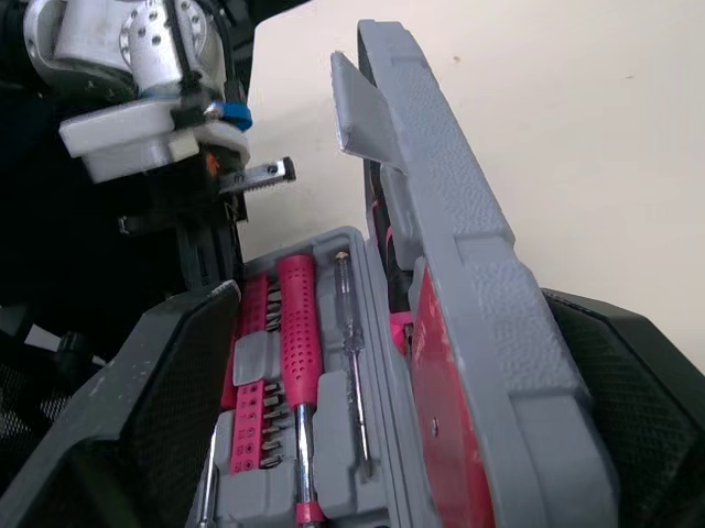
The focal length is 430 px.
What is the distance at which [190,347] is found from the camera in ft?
0.232

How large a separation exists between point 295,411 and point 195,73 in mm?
166

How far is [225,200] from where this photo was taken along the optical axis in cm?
24.0

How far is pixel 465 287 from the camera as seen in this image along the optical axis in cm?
7.0

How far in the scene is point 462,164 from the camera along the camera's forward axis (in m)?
0.091

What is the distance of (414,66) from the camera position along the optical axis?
117 mm

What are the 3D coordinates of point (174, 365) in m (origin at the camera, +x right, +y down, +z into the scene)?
(-0.027, 0.015, 0.065)

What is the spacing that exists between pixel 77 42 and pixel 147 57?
5.3 cm

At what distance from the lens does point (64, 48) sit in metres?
0.253

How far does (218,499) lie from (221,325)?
0.153 metres

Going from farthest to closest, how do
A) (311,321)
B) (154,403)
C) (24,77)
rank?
(24,77), (311,321), (154,403)

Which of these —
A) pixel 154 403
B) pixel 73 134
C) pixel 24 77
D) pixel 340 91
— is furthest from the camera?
pixel 24 77

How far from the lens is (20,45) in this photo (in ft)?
0.851

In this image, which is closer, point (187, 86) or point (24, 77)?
point (187, 86)

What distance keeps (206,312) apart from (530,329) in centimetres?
5.5

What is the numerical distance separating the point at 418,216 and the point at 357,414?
0.139m

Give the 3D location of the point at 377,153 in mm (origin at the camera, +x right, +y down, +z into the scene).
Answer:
(5, -24, 90)

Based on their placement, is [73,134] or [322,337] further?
[322,337]

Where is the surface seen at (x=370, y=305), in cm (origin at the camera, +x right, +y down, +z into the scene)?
(0.9, 1.9, 22.3)

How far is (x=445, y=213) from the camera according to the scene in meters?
0.081

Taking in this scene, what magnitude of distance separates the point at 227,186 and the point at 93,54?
4.82 inches

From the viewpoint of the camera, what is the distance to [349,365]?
21.5 centimetres

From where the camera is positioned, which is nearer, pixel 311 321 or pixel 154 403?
pixel 154 403
